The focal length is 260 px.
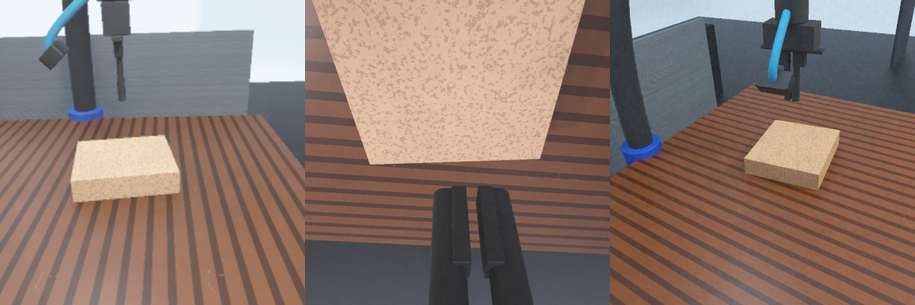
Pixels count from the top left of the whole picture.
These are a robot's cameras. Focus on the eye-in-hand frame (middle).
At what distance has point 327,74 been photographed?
0.700 feet

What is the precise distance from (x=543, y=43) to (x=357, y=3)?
0.375ft

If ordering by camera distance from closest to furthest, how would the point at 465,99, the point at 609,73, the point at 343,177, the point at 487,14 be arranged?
the point at 487,14, the point at 465,99, the point at 609,73, the point at 343,177

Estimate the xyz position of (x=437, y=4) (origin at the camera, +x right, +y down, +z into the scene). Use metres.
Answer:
(-0.012, -0.085, 0.147)

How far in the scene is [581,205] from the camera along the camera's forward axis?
355mm

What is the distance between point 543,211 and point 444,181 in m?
0.153

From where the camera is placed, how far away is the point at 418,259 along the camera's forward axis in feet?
8.409

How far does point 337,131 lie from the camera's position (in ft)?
0.837

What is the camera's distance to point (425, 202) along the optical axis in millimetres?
341

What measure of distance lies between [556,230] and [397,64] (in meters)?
0.346

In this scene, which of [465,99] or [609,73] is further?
[609,73]

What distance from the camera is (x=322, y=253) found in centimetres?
242.5

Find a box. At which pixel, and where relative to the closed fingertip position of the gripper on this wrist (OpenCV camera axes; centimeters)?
[450,74], offset (-1.0, -7.1, 6.8)

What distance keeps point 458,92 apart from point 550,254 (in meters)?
2.738

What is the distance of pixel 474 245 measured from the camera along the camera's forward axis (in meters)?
0.425

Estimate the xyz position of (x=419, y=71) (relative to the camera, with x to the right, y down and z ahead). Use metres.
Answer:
(-0.026, -0.055, 0.174)

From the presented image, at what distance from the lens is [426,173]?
0.989 feet

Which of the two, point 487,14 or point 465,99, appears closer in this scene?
point 487,14
